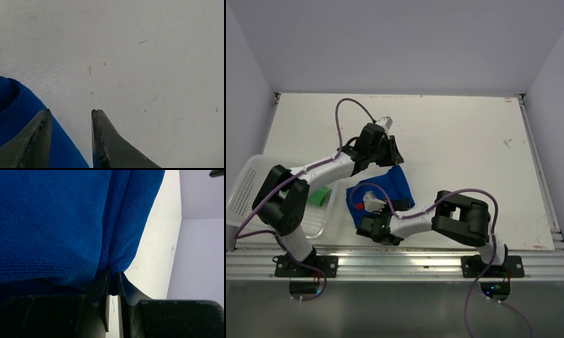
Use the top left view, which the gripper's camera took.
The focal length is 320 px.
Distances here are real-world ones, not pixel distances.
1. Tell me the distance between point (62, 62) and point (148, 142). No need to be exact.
13 cm
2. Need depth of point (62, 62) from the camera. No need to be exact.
25 cm
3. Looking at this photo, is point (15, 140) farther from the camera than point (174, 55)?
nope
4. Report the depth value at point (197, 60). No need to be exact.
35 cm
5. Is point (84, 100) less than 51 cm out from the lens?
yep
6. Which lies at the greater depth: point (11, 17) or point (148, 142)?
point (148, 142)
